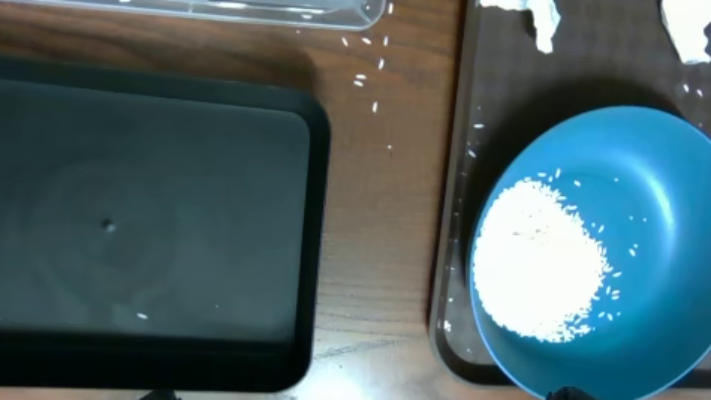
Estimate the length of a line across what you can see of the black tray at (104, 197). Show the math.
True span ~ 18.7 cm
Edge pixels: (98, 387), (104, 71)
Span in the image = sqrt((104 - 98)**2 + (387 - 71)**2) = 316 px
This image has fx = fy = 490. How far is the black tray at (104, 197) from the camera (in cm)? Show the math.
Distance from the camera = focal length * true span / span in the image = 490 * 18.7 / 316 = 29.0 cm
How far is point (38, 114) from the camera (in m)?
0.287
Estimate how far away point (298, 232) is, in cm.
32.5
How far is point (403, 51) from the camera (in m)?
0.318
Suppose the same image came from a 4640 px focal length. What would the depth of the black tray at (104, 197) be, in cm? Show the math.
Distance from the camera = focal length * true span / span in the image = 4640 * 18.7 / 316 = 274.6 cm
